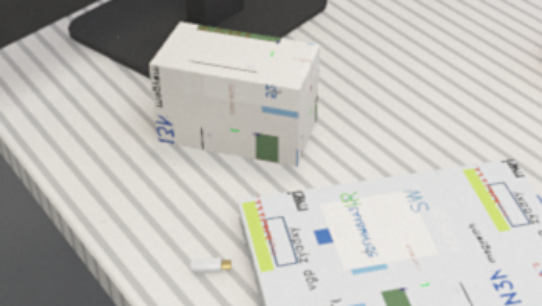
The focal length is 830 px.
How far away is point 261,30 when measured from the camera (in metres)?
0.799

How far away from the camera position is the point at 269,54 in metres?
0.644

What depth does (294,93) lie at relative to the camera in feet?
2.011

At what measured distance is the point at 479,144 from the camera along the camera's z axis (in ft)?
2.228

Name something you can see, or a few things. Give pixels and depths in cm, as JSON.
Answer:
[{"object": "box", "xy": [237, 93], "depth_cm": 62.8}, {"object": "book", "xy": [411, 268], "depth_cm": 54.9}]

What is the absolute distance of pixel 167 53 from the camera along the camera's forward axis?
645mm

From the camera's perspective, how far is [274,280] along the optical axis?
0.542 meters
